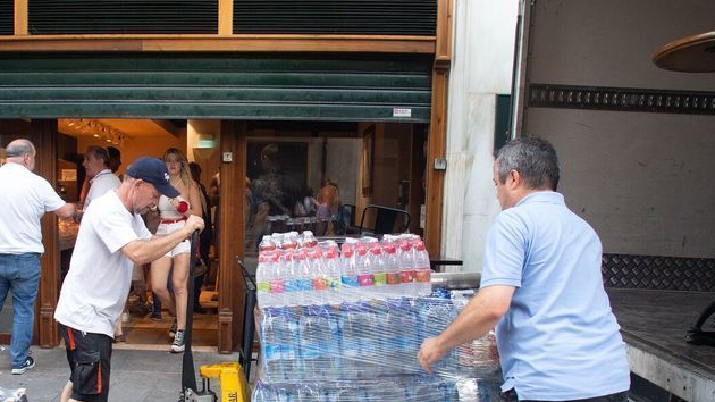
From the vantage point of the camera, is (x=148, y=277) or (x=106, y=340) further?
(x=148, y=277)

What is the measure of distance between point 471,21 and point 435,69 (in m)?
0.51

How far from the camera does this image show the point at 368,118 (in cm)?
624

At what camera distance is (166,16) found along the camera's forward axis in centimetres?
598

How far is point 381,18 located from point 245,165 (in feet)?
6.14

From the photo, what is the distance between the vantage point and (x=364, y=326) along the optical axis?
365 centimetres

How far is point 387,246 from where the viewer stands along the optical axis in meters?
3.73

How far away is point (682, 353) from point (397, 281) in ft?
4.38

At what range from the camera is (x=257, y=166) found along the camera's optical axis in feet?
21.5

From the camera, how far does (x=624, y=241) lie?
17.1 ft

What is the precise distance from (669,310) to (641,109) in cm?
150

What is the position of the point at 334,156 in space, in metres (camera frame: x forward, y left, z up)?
(6.72, 0.26, 0.45)

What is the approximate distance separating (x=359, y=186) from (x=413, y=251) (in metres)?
3.07

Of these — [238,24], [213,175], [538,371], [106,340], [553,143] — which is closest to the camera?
[538,371]

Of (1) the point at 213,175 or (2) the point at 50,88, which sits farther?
(1) the point at 213,175

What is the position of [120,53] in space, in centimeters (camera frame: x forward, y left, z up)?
(595, 223, 139)

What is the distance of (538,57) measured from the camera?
196 inches

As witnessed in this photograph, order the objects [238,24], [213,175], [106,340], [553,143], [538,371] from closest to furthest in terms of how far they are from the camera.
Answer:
[538,371] < [106,340] < [553,143] < [238,24] < [213,175]

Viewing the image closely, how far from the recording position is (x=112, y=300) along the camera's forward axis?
3466 millimetres

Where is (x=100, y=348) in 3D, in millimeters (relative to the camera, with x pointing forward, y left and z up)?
(3376, 1408, -808)

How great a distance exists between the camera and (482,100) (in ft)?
20.7

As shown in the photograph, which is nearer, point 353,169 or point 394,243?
point 394,243

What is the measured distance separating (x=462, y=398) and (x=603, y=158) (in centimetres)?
223
